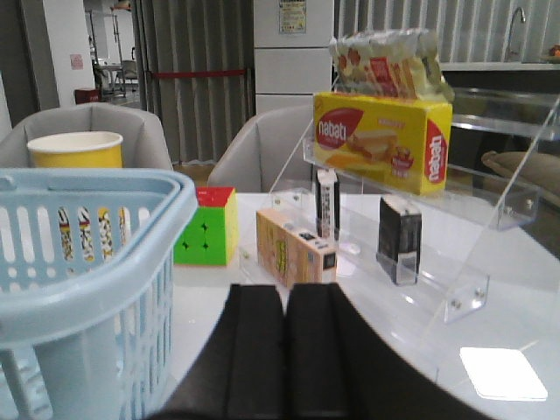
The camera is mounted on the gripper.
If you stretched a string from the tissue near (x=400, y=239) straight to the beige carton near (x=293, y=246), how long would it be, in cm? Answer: approx 14.1 cm
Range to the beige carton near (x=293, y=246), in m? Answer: About 0.512 m.
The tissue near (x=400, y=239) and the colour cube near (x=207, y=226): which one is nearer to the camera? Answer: Looks like the tissue.
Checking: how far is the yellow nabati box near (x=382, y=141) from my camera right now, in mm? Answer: Around 479 mm.
